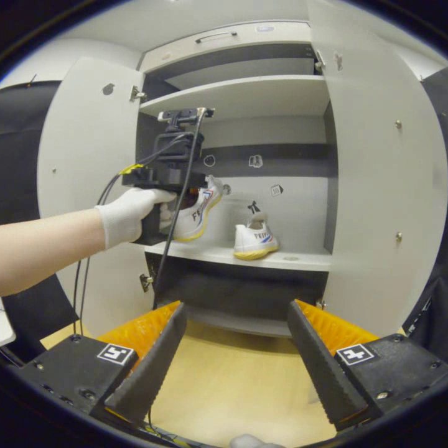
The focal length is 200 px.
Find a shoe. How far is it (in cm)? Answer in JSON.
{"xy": [256, 241], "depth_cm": 41.6}
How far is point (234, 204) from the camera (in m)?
0.667
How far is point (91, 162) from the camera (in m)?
0.317
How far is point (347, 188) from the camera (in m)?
0.267
